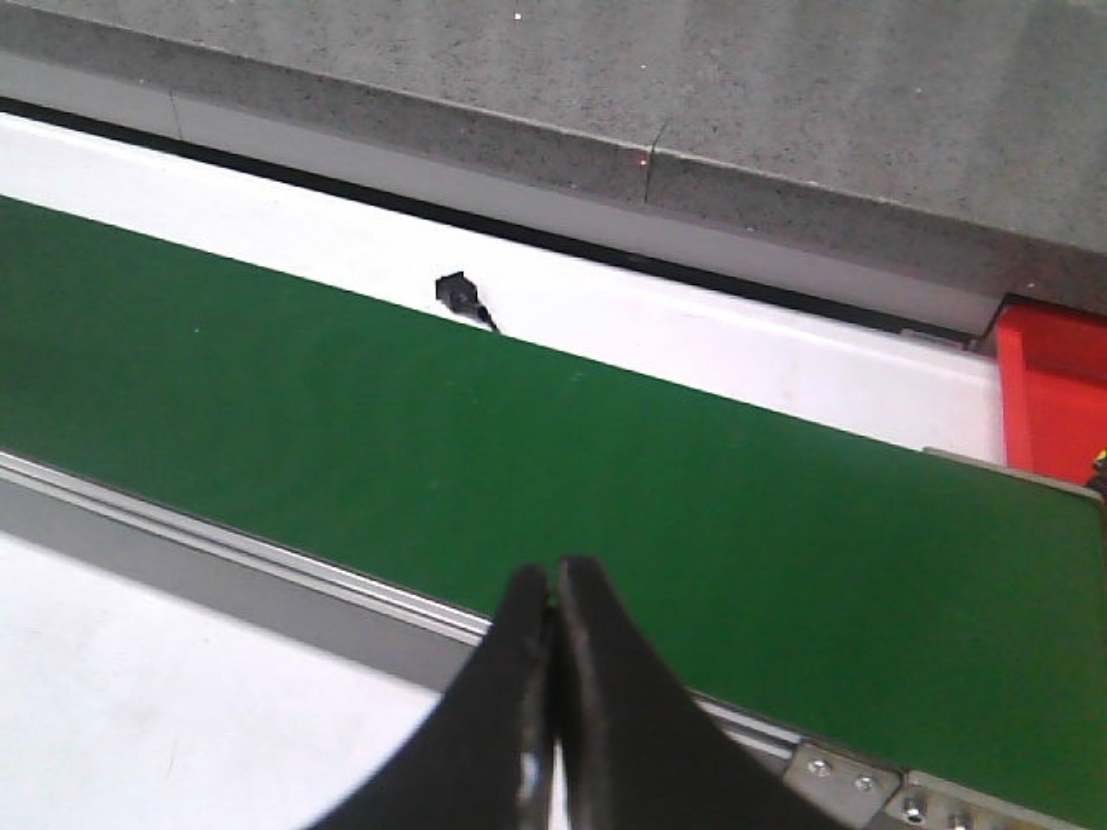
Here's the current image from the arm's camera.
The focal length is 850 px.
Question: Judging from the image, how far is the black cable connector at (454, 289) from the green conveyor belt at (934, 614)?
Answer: 13.3 in

